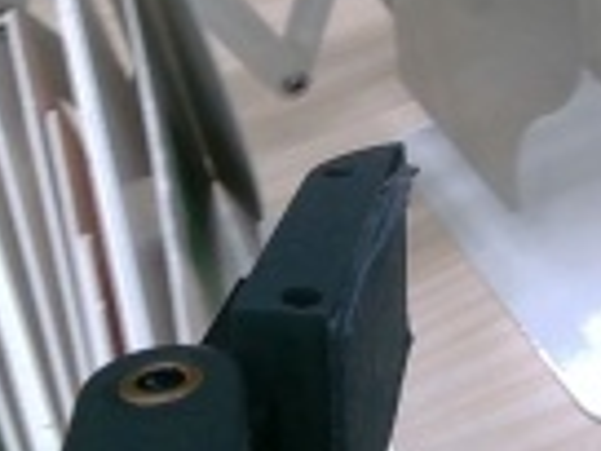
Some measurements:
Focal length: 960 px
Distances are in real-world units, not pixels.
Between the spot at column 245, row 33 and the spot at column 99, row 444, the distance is 244 mm.
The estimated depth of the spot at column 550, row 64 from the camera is 223 mm.
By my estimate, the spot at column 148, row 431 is 68 mm from the camera.
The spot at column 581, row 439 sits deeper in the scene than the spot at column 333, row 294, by 184 mm.
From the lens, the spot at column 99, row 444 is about 68 mm away.
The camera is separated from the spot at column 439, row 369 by 284 mm.
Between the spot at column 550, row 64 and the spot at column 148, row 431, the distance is 178 mm.
